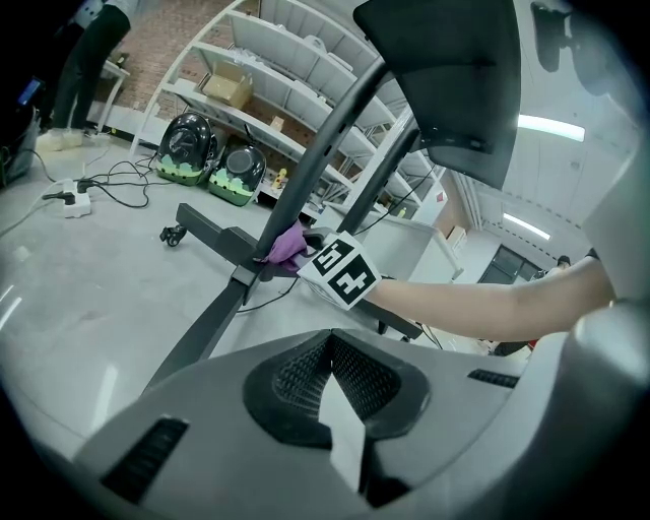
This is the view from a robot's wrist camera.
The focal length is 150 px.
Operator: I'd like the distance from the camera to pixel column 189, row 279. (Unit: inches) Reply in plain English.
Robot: Relative to the camera, pixel column 189, row 279 sits at a depth of 11.0 in.
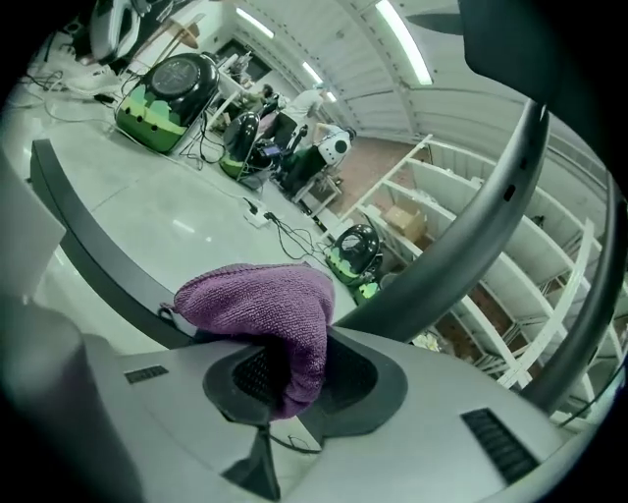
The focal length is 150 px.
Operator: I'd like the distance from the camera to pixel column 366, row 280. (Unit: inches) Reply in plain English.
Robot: Relative to the camera, pixel column 366, row 280 sits at a depth of 40.8 in.
